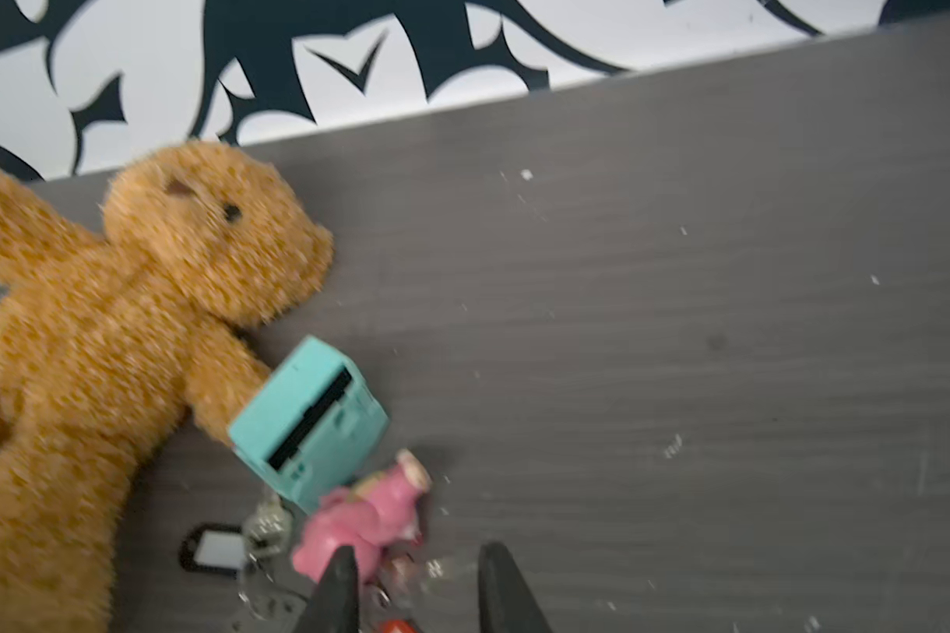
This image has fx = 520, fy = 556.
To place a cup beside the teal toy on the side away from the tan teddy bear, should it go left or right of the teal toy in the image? right
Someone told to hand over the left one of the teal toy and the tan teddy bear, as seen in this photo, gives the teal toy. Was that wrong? yes
